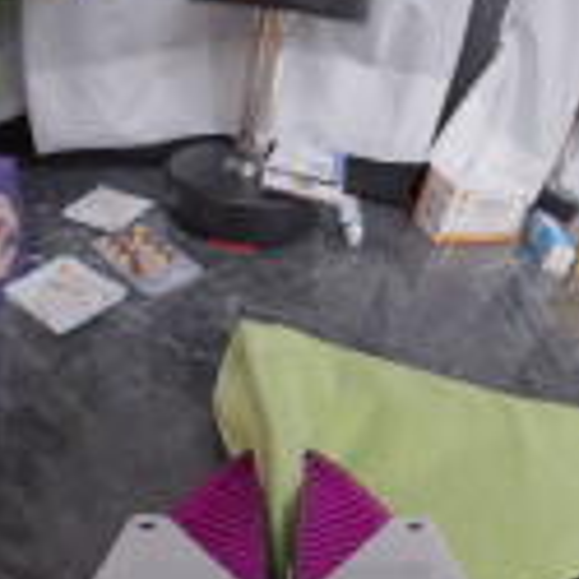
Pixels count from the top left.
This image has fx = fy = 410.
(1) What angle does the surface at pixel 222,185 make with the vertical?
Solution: 85°
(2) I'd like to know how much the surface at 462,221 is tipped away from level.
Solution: 86°
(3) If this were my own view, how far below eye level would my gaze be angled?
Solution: 38°
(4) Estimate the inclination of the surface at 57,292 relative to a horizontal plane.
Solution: 3°
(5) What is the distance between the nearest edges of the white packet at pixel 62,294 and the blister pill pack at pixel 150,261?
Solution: 17 mm
